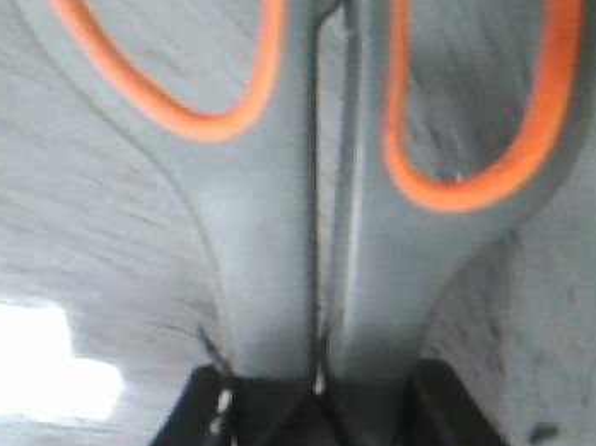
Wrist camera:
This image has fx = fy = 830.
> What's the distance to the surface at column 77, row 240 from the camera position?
Roughly 200 millimeters.
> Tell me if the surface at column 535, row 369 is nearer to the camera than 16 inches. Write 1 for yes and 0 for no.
1
